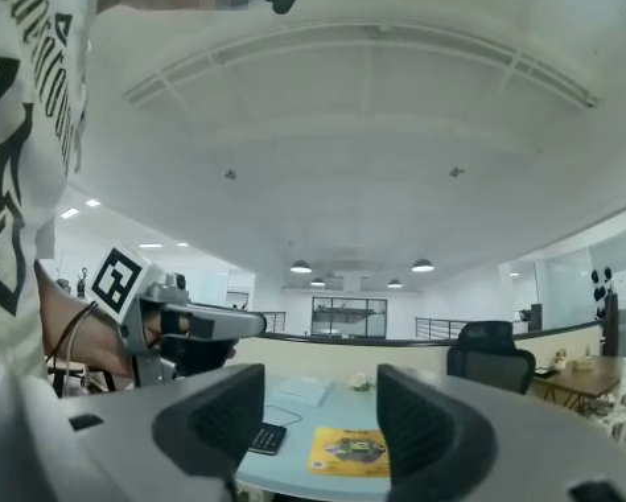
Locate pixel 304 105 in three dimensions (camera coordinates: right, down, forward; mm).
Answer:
(-117, -1879, 2261)

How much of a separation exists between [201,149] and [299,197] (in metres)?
1.98

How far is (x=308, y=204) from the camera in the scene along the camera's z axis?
4145 mm

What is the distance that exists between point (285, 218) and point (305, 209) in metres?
0.58

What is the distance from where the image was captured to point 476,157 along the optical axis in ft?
8.28

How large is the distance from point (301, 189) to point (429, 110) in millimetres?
2486

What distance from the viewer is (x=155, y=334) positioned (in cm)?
16.9

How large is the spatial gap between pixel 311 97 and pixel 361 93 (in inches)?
24.14

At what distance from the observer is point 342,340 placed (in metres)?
1.16

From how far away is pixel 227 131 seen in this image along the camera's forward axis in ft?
8.43

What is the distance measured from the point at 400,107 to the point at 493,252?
3311mm

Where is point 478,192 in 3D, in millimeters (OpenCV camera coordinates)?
(3276, -1225, 3197)

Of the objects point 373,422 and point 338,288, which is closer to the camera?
point 373,422

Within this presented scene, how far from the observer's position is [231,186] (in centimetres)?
354.8

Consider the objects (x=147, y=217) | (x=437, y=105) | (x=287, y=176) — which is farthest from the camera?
(x=287, y=176)

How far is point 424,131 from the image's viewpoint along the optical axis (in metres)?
2.37

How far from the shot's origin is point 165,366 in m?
0.17

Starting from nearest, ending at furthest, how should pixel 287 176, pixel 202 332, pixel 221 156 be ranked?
pixel 202 332 < pixel 221 156 < pixel 287 176

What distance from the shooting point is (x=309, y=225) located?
485.4 centimetres

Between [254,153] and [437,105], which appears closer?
[437,105]

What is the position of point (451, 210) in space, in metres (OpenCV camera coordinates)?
(3.051, -0.936, 3.854)

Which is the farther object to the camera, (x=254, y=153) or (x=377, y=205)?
(x=377, y=205)

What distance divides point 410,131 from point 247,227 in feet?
12.27
